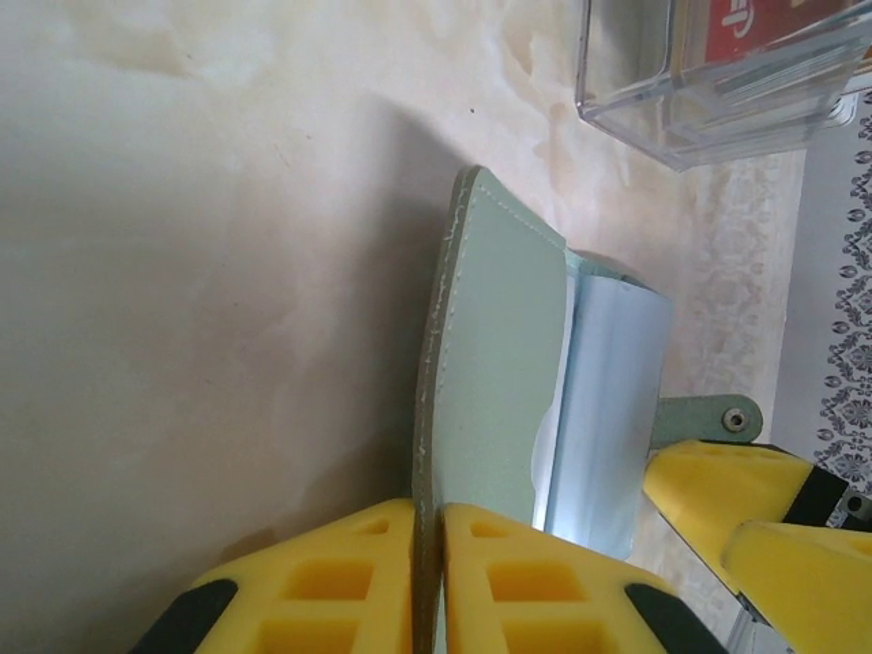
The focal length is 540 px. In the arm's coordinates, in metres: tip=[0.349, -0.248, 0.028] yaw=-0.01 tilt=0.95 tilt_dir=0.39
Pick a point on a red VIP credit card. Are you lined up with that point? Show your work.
Red VIP credit card: pixel (743, 26)
Where the gripper would land if lowered straight down: (377, 506)
Offset right in the image: about 0.067 m
Offset up in the image: about 0.097 m
Image right, in the arm's axes = (cos(yaw), sin(yaw)) = (cos(-0.01), sin(-0.01)) = (1.000, -0.010)
Image up, in the arm's axes = (-sin(yaw), cos(yaw)) = (0.010, 1.000)
Move = offset right * image right + offset up * image up = 0.067 * (1.000, -0.010) + 0.097 * (0.010, 1.000) = (0.068, 0.096) m
Goal = tip + move = (0.349, -0.248) + (0.068, 0.096) = (0.417, -0.152) m
Length of the move = sqrt(0.068^2 + 0.096^2) = 0.118 m
Lined up (within 0.02 m)? 0.118 >= 0.02, so no
